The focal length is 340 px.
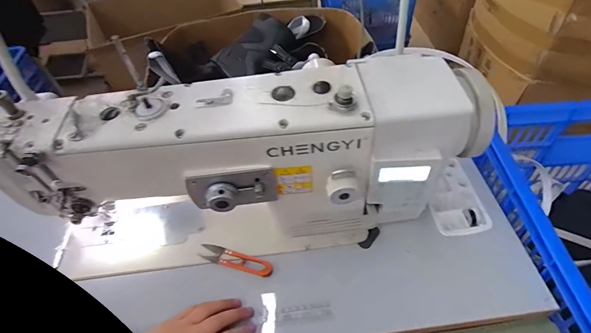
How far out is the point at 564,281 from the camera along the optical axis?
419 millimetres

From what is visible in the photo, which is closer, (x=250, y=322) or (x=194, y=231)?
(x=250, y=322)

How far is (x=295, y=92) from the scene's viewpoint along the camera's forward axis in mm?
391

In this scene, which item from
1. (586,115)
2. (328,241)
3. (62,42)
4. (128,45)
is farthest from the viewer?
(62,42)

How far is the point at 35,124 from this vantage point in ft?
1.27

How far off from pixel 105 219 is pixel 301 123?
1.309ft

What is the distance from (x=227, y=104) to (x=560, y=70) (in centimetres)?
131.8

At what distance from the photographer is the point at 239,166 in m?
0.40

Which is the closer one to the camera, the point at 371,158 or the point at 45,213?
the point at 371,158

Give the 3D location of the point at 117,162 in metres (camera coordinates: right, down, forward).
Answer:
(-0.195, -0.005, 0.382)

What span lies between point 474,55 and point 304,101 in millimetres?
1517

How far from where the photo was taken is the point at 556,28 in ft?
3.68

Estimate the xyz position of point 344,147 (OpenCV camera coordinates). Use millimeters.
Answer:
(55, -22, 384)

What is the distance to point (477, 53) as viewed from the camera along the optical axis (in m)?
1.52

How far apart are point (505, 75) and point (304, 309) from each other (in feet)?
4.55

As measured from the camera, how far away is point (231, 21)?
1153 millimetres

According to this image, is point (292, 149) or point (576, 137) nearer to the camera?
point (292, 149)

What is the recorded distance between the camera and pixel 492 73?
1446 millimetres

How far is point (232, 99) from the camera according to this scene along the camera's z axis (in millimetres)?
383

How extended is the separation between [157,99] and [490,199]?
0.51 meters

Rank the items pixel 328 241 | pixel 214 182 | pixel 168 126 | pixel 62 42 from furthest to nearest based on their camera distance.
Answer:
pixel 62 42, pixel 328 241, pixel 214 182, pixel 168 126

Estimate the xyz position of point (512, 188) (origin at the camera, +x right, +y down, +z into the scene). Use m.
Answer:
(0.319, 0.032, 0.498)

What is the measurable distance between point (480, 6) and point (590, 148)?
1103 millimetres
